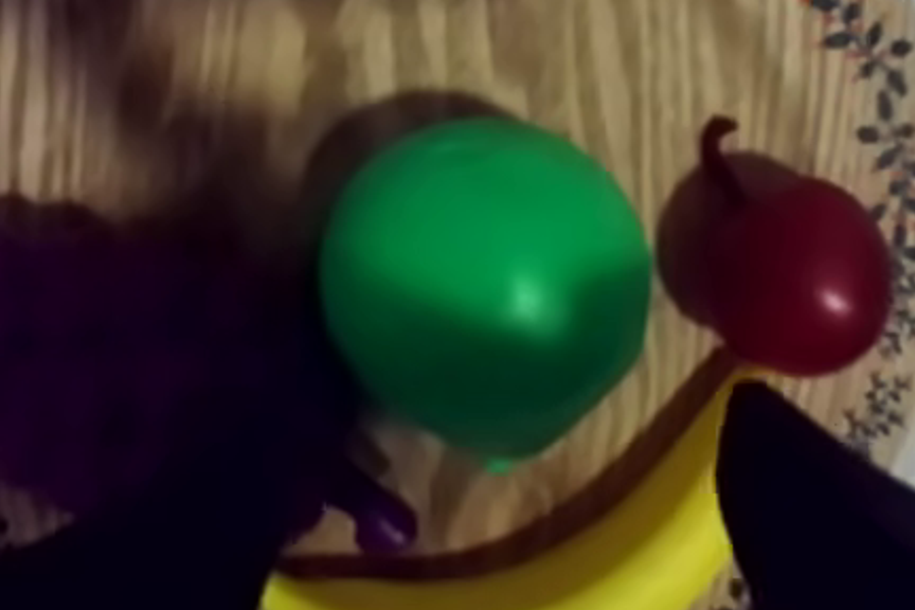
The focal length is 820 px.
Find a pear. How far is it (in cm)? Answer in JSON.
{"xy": [481, 289], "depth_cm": 14.7}
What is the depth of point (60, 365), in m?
0.144
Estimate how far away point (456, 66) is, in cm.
19.8
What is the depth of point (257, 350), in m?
0.160
